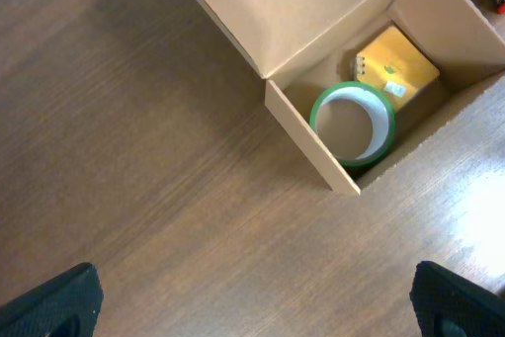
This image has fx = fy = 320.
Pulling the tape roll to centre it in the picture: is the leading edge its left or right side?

left

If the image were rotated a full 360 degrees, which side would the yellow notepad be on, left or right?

right

